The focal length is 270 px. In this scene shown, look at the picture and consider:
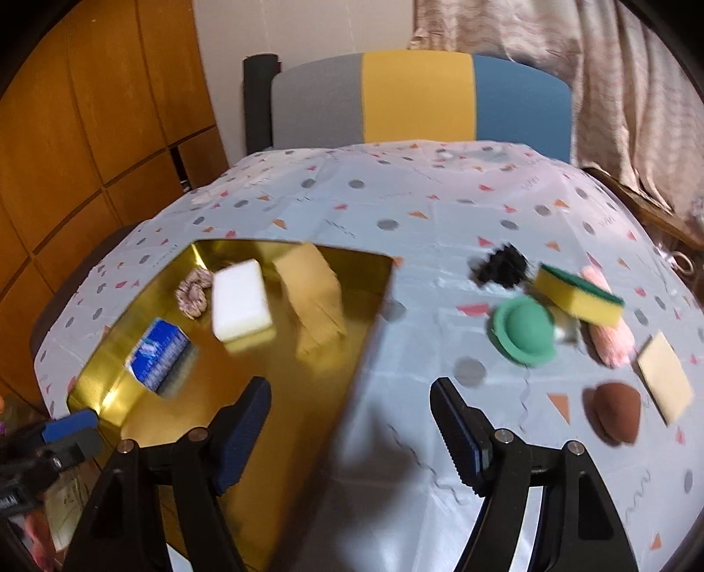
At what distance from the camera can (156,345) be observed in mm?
226

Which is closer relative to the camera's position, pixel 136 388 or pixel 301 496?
pixel 301 496

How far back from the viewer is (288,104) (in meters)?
0.809

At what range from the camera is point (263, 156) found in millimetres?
758

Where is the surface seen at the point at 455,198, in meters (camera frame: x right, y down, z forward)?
(0.193, -0.199, 0.439)

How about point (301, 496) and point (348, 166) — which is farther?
point (348, 166)

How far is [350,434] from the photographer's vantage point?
18.6cm

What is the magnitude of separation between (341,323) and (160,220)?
2.154 ft

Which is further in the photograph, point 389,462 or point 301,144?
point 301,144

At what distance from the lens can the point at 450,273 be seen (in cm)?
29.9

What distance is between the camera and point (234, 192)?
55.2cm

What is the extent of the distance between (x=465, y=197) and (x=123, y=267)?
28.22 inches

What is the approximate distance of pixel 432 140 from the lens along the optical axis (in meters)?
0.753

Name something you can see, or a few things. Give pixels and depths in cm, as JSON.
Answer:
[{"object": "counter", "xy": [396, 198], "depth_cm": 44.6}, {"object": "green-topped sponge", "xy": [581, 299], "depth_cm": 16.8}, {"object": "tan sponge", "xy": [315, 299], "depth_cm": 20.7}, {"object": "white block", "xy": [240, 302], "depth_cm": 25.5}]

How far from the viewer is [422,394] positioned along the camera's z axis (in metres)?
0.205

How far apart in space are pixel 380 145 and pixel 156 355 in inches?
34.31

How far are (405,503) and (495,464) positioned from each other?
4.70 inches

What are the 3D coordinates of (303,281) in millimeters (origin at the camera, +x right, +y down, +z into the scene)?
(-37, -21, 216)
